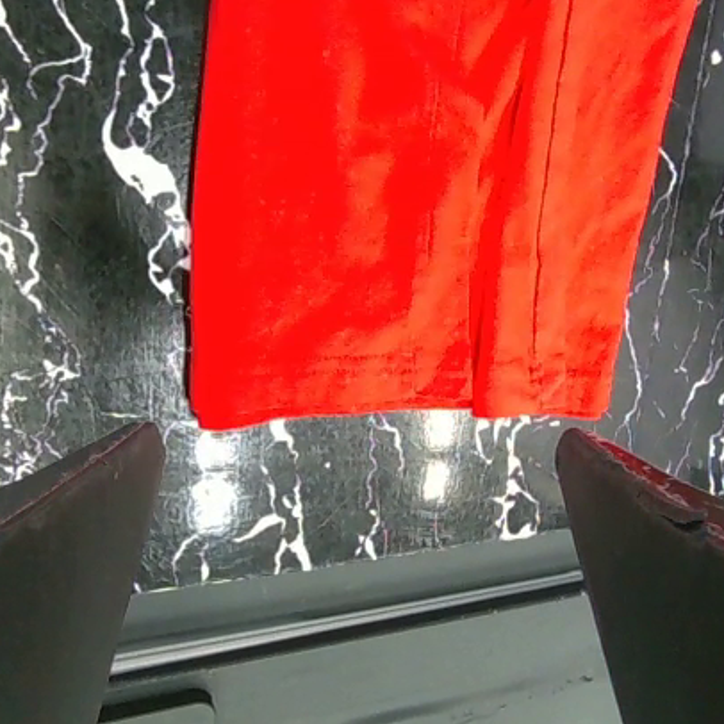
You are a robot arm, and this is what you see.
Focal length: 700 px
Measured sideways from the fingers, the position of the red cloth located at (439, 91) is 3.0 cm right.
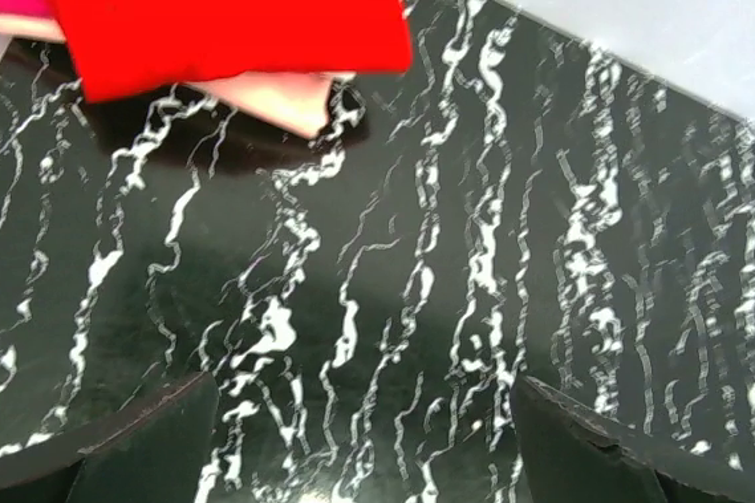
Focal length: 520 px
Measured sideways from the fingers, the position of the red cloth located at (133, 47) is 15.1 cm left.
